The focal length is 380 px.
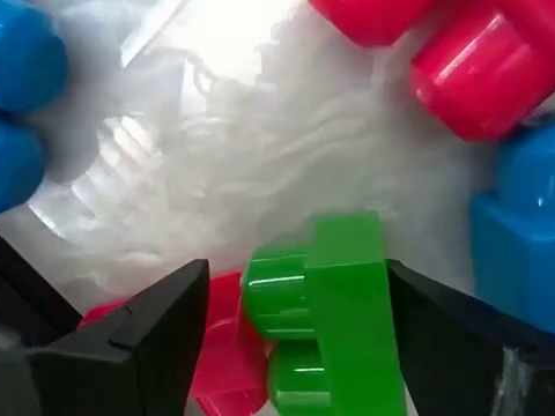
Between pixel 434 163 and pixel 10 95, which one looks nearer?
pixel 10 95

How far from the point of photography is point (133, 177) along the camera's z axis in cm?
12.4

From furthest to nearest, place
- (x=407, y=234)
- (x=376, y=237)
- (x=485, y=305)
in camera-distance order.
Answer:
(x=407, y=234) > (x=376, y=237) > (x=485, y=305)

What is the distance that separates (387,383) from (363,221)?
0.043 metres

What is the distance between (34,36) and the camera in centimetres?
9.0

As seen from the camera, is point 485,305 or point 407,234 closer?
point 485,305

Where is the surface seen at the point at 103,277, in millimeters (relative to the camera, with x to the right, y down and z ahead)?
(-66, 26, 135)

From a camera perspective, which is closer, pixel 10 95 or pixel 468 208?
pixel 10 95

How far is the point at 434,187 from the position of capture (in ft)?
0.381

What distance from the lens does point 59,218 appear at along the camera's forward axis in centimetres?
13.0

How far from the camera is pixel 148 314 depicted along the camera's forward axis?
69 millimetres

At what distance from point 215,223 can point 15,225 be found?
0.254ft

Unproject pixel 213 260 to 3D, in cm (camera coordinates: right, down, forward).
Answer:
(-2.3, 1.8, 12.9)

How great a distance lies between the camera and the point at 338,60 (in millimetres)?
107

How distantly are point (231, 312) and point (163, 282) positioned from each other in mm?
31

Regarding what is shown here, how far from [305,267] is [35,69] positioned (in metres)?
0.086

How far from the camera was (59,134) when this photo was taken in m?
0.119

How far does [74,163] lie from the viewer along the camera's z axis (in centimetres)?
12.2

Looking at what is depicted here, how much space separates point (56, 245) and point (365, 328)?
0.113m

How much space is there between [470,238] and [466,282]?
0.052 feet

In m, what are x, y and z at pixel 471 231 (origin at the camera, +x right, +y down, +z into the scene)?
(0.058, 0.007, 0.117)

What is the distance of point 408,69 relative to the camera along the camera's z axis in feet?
0.346

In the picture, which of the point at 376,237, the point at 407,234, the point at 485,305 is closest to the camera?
the point at 485,305
